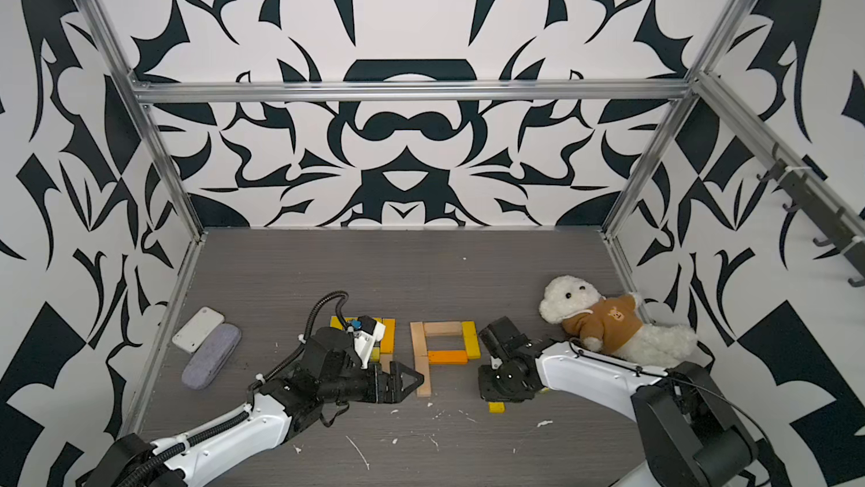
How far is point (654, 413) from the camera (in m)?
0.463
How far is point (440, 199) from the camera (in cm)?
121.2
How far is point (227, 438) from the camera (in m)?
0.512
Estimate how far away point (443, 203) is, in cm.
121.5
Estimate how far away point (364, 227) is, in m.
1.278
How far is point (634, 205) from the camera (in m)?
1.177
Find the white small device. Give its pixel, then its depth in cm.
(192, 336), 98.6 cm
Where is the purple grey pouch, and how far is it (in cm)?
(204, 365), 93.4 cm
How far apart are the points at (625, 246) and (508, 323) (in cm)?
69.3
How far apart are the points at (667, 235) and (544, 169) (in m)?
0.331
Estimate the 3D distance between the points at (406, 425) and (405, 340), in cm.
19.4
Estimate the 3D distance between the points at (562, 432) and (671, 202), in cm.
60.4
